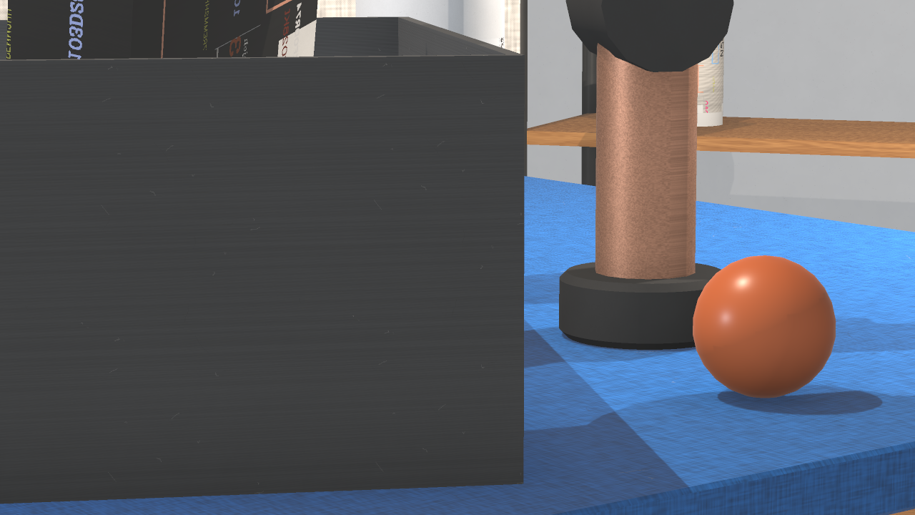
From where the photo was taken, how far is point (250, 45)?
1057 millimetres

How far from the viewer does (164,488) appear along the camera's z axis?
0.856 metres

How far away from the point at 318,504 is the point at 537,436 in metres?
0.143

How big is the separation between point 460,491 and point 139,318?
14.2 cm

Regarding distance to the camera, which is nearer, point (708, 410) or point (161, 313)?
point (161, 313)

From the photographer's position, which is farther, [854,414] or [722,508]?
[854,414]

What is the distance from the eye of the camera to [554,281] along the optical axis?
1.377 metres

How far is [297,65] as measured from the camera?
83.9 centimetres

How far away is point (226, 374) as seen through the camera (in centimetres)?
85.3

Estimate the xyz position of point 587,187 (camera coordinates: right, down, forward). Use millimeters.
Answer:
(111, -59, 1873)

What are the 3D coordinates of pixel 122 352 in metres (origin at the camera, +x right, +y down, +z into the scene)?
(-0.129, 0.036, 0.846)

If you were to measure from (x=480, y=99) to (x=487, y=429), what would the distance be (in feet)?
0.428

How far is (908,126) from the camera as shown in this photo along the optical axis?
243.2 cm

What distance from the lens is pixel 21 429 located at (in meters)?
0.845

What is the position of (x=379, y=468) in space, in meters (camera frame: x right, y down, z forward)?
(-0.031, 0.083, 0.867)

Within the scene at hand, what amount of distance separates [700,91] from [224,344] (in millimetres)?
1639

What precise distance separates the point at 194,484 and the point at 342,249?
0.108 meters

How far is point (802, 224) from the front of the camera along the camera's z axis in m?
1.640

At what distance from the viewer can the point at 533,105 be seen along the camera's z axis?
179.17 inches

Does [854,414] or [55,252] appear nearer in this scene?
[55,252]
